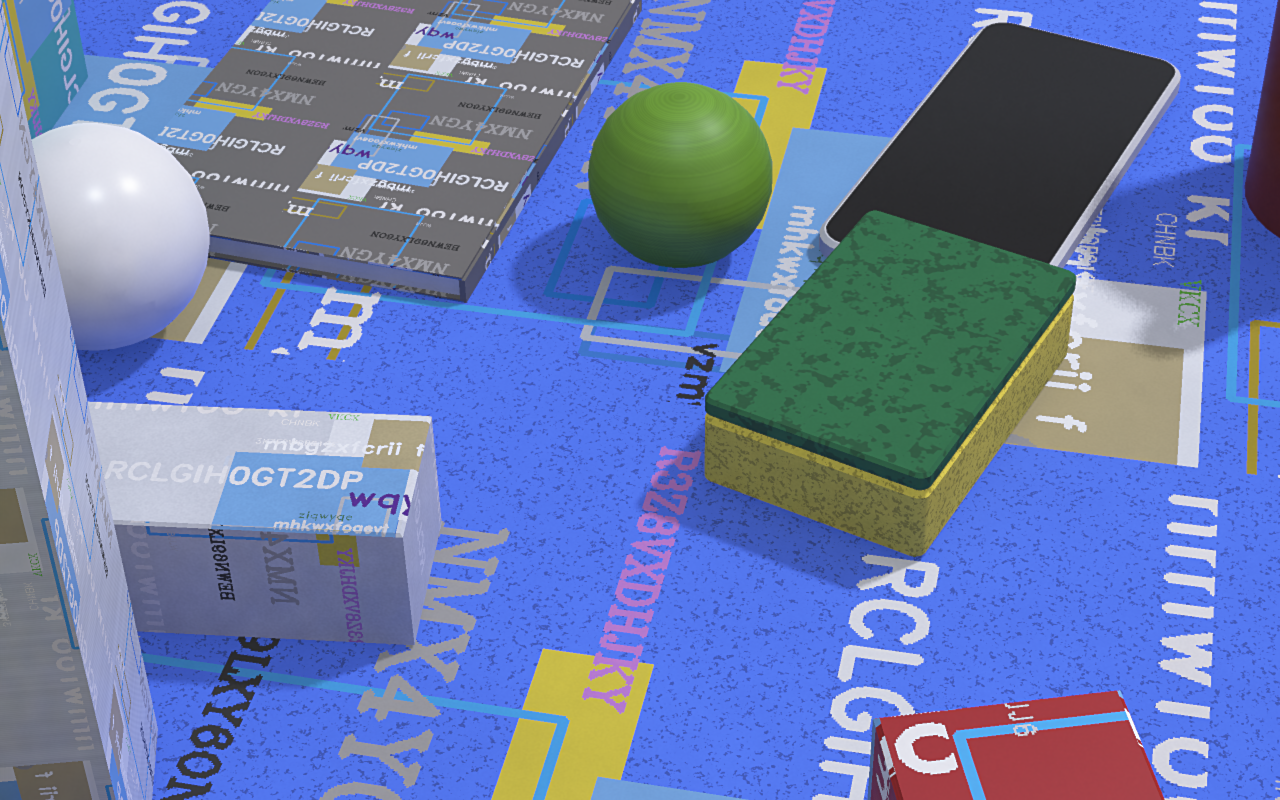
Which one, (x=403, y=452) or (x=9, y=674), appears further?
(x=403, y=452)

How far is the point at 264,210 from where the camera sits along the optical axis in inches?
29.26

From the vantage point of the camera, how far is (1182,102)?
80.1 centimetres

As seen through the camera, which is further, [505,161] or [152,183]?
[505,161]

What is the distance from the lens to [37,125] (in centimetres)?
78.6

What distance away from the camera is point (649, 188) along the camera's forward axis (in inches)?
27.36

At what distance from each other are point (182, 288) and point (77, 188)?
43 mm

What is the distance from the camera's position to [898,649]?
603mm

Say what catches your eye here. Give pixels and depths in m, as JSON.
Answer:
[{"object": "ball", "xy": [680, 175], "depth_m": 0.693}, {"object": "phone", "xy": [1016, 143], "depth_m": 0.768}]

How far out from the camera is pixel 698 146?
694mm

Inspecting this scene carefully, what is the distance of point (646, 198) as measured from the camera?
27.40 inches

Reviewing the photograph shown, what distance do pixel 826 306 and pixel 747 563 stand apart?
0.271ft

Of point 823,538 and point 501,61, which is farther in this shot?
point 501,61

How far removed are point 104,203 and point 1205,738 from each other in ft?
1.088

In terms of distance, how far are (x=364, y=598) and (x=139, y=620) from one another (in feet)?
0.201

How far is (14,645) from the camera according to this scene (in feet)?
1.586

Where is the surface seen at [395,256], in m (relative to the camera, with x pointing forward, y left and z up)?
(0.723, 0.075, 0.044)

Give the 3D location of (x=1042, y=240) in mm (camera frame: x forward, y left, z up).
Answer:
(726, -124, 49)
